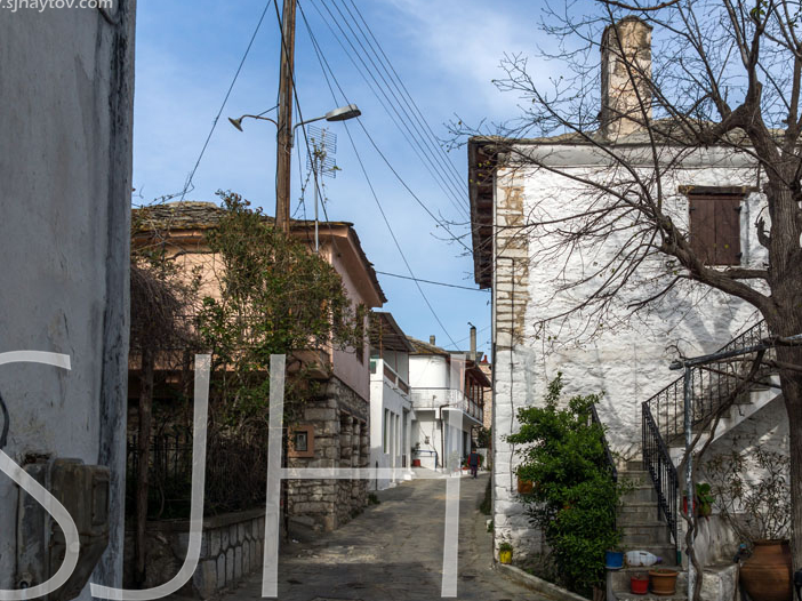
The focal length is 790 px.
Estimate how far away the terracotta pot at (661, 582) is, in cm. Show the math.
Edge pixels: (649, 580), (677, 580)
Real size ≈ 28.0 cm
Size in pixels = 677 - 649 = 28 px
Depth = focal length × real size / size in pixels = 790 × 28.0 / 28 = 790.0 cm
